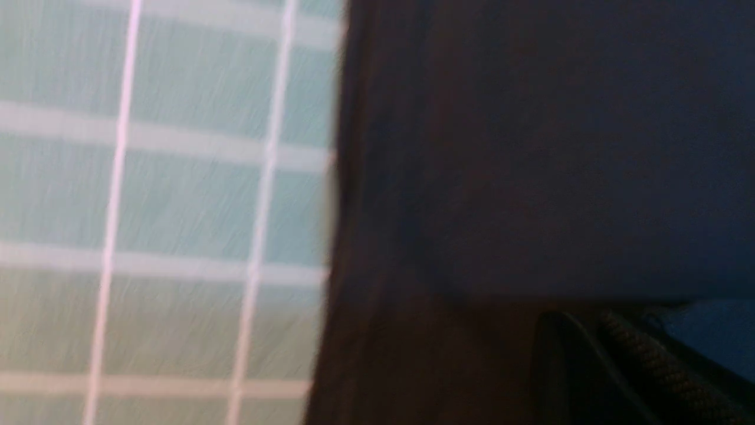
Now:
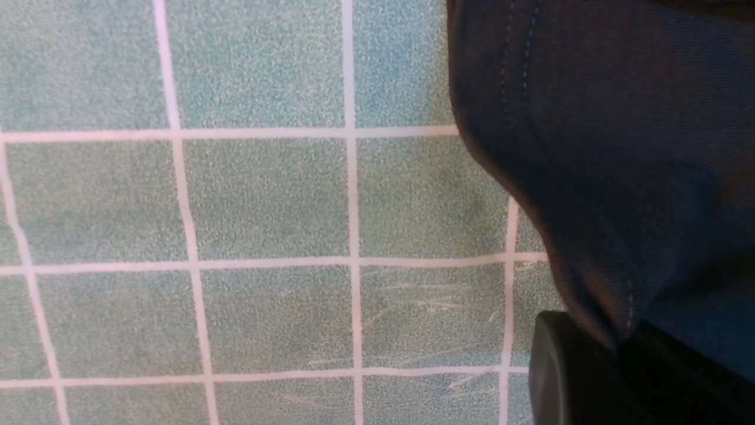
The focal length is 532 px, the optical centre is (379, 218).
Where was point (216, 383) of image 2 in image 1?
out of view
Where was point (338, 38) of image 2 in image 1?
[242, 322]
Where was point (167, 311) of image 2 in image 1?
out of view
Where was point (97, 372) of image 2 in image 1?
out of view
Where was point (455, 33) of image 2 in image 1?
[325, 326]
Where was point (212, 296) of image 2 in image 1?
out of view
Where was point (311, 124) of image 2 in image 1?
[213, 381]
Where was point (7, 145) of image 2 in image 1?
out of view
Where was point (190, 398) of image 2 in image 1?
out of view
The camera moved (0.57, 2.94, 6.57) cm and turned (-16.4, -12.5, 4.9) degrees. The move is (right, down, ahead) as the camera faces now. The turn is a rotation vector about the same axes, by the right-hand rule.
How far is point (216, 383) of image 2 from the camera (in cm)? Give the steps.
Same point in image 1: out of view, so can't triangulate
Depth by eye ≈ 17.1 cm
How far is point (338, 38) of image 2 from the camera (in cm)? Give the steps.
Same point in image 1: (242, 322)
Lens distortion: small
Corrected for the turn = (242, 322) rotated by (16.4, 12.5, -4.9) degrees = (365, 173)
Parallax in y = 173 − 38 = 135 px
Pixels from centre = 173 − 218 = -45 px
Depth = (focal length × move down − pixels from centre × move ahead) ÷ parallax = (532 × 2.94 − (-45) × 6.57) ÷ 135 = (1564.08 − (-295.65)) ÷ 135 = 1859.73 ÷ 135 = 13.8 cm
